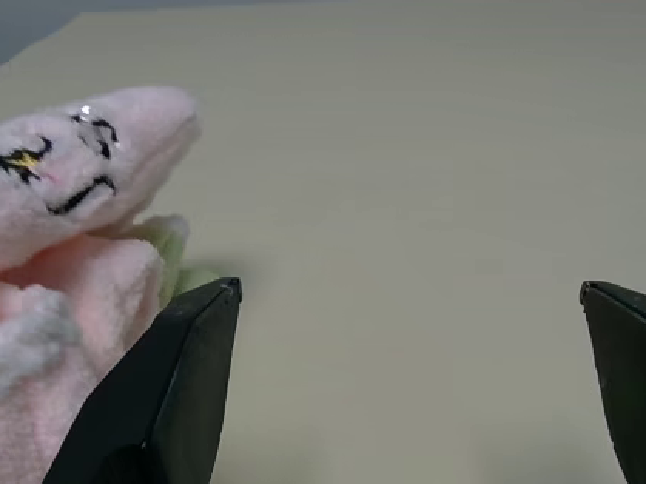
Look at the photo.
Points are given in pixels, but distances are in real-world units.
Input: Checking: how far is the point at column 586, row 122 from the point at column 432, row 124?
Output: roughly 104 mm
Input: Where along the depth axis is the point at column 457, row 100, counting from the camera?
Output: roughly 455 mm
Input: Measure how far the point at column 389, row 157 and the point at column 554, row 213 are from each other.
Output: roughly 111 mm
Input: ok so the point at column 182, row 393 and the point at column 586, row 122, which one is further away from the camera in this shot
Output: the point at column 586, row 122
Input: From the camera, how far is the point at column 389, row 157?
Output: roughly 371 mm
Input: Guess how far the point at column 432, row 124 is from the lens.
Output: roughly 417 mm
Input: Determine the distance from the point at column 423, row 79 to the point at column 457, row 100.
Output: roughly 60 mm
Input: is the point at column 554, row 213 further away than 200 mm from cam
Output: yes
